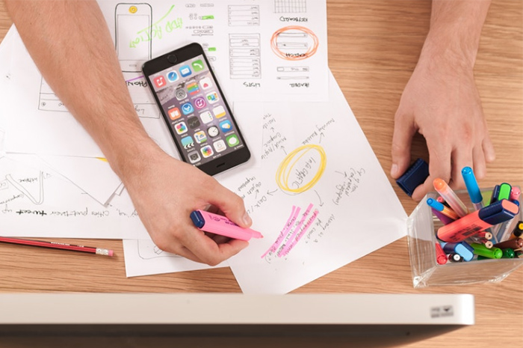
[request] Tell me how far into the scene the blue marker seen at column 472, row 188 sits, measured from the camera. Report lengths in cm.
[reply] 75.0 centimetres
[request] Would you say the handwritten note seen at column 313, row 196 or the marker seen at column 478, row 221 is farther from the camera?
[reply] the handwritten note
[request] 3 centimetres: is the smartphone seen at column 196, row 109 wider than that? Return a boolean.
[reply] true
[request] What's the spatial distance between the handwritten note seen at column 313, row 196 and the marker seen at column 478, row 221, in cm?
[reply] 19.8 centimetres
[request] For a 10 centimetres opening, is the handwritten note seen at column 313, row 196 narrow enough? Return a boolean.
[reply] false
